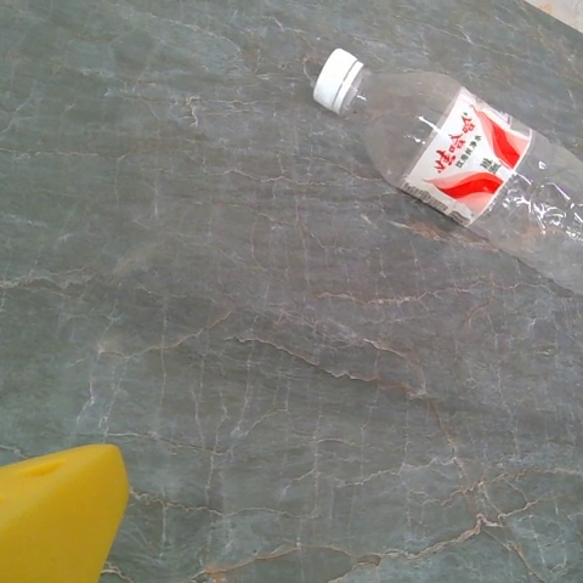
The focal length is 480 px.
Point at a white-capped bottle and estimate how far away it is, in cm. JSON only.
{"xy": [439, 145], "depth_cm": 25.3}
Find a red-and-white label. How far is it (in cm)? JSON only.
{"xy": [474, 154], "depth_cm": 25.2}
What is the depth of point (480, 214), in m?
0.270
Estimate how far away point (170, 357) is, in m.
0.216
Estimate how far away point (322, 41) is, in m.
0.337
